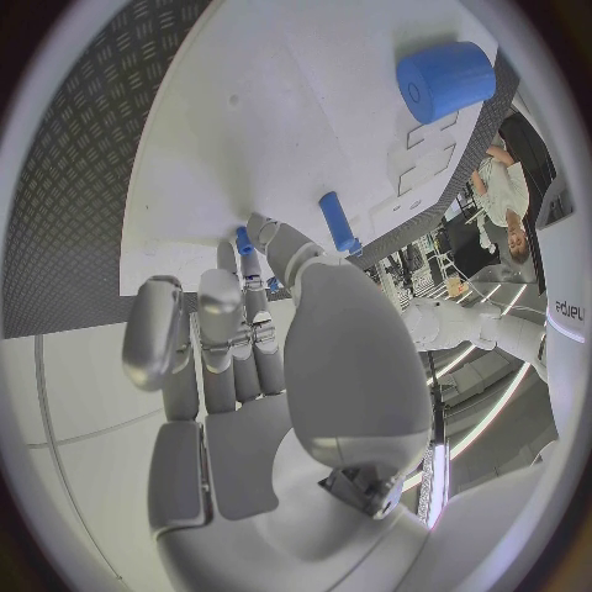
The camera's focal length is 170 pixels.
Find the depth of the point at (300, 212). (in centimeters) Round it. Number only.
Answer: 15
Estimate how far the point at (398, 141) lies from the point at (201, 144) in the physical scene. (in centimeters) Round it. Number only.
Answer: 14
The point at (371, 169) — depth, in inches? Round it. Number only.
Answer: 5
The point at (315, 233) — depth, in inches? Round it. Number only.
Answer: 8
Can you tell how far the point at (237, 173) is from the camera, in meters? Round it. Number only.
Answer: 0.09
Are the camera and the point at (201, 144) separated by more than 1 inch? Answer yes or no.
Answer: Yes
